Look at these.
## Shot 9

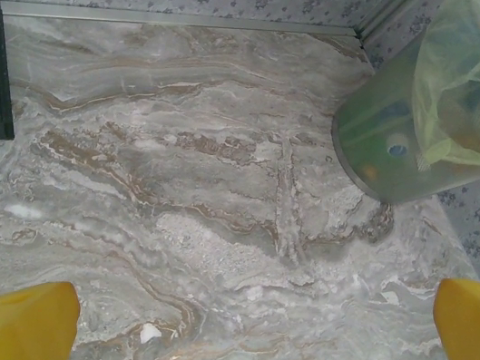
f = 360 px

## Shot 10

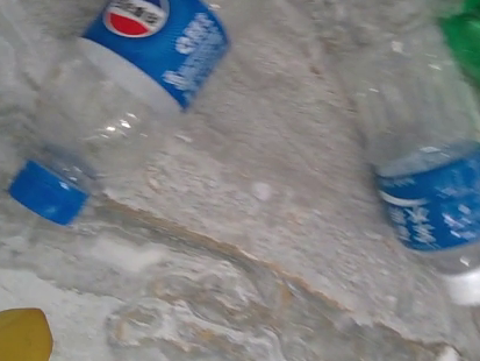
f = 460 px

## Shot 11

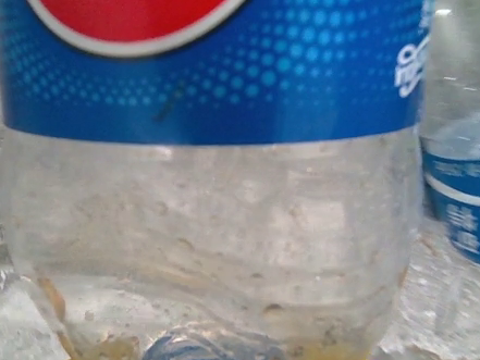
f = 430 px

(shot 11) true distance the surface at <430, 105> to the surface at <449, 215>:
51 mm
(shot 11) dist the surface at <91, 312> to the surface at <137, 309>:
7 mm
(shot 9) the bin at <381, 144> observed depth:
523 mm
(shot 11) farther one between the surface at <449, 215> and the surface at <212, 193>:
the surface at <449, 215>
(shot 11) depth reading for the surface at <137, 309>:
59 mm
